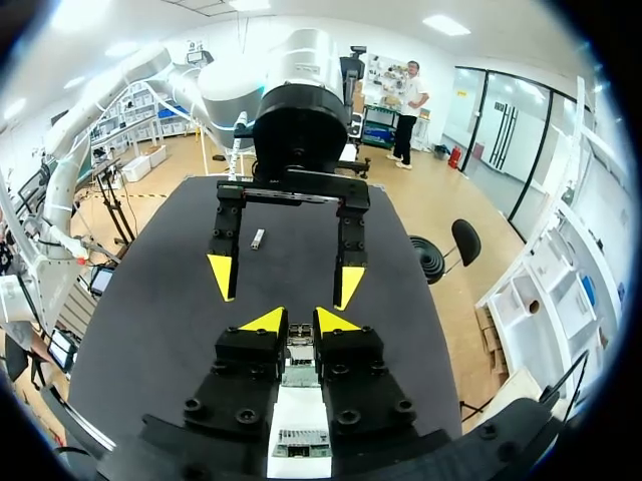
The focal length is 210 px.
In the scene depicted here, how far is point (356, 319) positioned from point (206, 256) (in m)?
0.311

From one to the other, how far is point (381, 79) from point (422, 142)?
1529 mm

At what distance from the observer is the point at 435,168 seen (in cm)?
296.1

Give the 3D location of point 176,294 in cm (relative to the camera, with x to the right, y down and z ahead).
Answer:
(-23.9, 11.0, 32.0)

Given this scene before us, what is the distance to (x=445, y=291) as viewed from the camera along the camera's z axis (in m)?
1.229

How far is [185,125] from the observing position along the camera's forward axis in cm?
332.4

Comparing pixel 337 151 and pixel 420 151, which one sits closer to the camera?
pixel 337 151

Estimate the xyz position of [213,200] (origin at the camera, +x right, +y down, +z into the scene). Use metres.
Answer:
(-0.261, -0.090, 0.540)

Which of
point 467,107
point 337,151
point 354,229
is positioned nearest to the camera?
point 337,151

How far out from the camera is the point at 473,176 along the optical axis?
9.716 ft

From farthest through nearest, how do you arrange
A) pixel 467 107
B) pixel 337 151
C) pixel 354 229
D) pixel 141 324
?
pixel 467 107
pixel 141 324
pixel 354 229
pixel 337 151

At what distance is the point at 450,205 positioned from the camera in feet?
6.905

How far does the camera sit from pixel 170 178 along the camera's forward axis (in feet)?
7.095

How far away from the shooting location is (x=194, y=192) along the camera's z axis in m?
0.566

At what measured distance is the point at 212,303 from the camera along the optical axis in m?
0.321

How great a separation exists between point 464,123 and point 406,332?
453.2cm

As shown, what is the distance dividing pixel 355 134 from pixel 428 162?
1.404m

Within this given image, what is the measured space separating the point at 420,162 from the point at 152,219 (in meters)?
3.640

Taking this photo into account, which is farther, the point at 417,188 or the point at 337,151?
the point at 417,188

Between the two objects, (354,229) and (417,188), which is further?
(417,188)

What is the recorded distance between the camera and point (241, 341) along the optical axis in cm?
7.6

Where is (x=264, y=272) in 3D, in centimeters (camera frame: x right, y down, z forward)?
(-8.0, 7.1, 38.3)

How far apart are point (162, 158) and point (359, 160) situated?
2.970m
